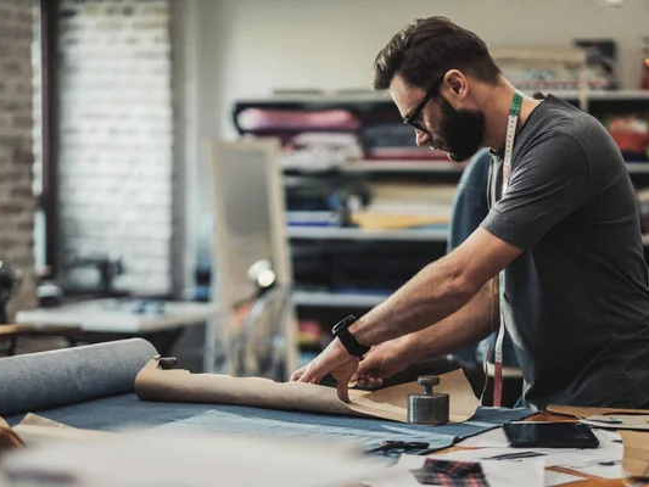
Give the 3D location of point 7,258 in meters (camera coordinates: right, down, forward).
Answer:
(-1.50, 0.07, 5.48)

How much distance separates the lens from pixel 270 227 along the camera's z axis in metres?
6.37

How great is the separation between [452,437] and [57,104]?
5735mm

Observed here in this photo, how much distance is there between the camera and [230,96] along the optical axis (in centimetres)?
737

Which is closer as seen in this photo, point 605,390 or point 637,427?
point 637,427

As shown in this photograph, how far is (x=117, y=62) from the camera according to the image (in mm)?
7092

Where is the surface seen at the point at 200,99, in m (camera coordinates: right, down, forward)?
(-0.78, -0.91, 7.34)

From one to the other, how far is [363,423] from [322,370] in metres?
0.24

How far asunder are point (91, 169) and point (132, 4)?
1039 mm

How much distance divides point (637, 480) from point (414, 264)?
194 inches

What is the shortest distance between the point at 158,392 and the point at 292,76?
5108 millimetres

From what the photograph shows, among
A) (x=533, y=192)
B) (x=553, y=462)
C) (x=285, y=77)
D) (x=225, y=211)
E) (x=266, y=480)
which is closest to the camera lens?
(x=266, y=480)

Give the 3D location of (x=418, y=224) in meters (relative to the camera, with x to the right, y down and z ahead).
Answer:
(0.52, -0.11, 6.50)

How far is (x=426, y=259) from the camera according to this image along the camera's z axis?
670cm

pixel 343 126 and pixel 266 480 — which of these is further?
pixel 343 126

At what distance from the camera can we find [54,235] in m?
7.21

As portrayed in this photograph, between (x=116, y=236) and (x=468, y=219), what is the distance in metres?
3.74

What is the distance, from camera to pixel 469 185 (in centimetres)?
381

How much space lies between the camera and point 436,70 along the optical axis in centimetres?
260

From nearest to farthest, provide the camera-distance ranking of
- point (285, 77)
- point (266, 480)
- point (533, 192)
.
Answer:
point (266, 480)
point (533, 192)
point (285, 77)

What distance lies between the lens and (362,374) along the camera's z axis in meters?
2.45

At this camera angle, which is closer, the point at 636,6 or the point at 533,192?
the point at 533,192

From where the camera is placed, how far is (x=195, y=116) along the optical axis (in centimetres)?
729
